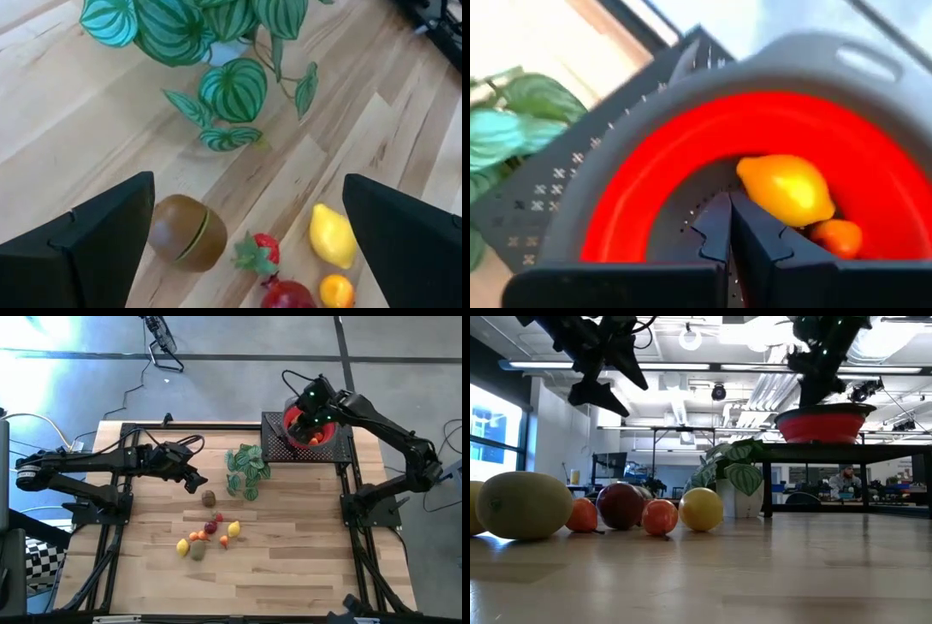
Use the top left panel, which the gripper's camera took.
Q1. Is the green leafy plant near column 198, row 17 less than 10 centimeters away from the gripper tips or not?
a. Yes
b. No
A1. b

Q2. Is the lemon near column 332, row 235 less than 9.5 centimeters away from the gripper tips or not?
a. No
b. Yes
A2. a

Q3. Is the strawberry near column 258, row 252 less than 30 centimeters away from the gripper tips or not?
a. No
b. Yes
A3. b

